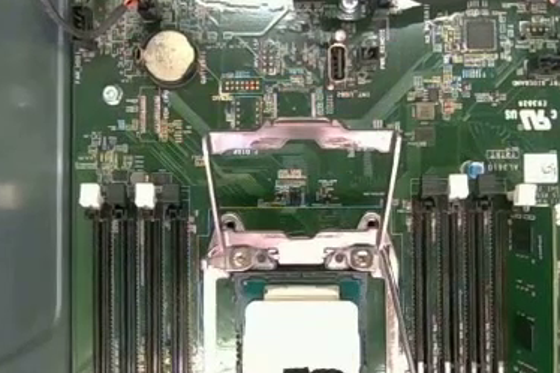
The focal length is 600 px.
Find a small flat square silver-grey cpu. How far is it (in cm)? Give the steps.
Pixel: (301, 349)
Edges: (241, 352), (360, 352)
Span in the image = 360 − 241 = 119 px
Physical span ≈ 4.4 cm
Depth = focal length × physical span ÷ span in the image = 600 × 4.4 ÷ 119 = 22.2 cm
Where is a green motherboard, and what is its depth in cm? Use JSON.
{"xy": [503, 86], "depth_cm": 23.3}
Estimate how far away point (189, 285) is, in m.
0.232
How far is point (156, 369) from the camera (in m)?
0.231
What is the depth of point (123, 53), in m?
0.238
